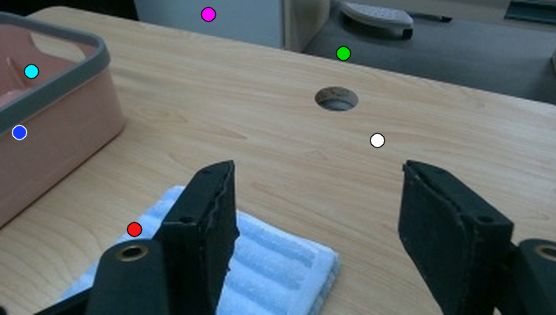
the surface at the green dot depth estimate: 66 inches
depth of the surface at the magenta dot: 63 inches
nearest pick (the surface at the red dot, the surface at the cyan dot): the surface at the red dot
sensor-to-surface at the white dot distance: 14 inches
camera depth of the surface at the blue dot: 11 inches
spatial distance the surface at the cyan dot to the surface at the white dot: 16 inches
